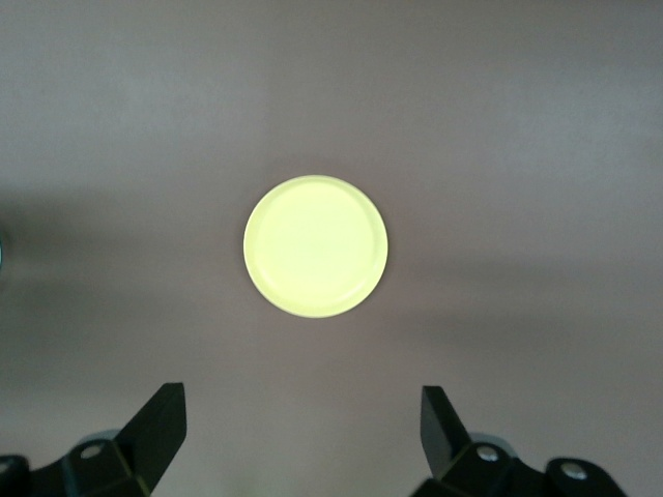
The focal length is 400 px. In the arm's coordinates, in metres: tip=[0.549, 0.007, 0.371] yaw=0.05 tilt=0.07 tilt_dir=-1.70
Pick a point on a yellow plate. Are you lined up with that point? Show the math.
Yellow plate: at (316, 233)
Spot straight below the gripper: (326, 244)
Error right in the image ≈ -0.012 m
Error up in the image ≈ 0.014 m
Image right, in the arm's axes = (cos(yaw), sin(yaw)) = (cos(0.05), sin(0.05)) = (0.999, 0.050)
Image up, in the arm's axes = (-sin(yaw), cos(yaw)) = (-0.050, 0.999)
Move = error right × image right + error up × image up = -0.012 × (0.999, 0.050) + 0.014 × (-0.050, 0.999) = (-0.013, 0.013) m
New position = tip + move = (0.549, 0.007) + (-0.013, 0.013) = (0.536, 0.020) m
Length of the move = √((-0.013)² + 0.013²) = 0.018 m
Lined up (within 0.02 m)? 0.018 < 0.02, so yes
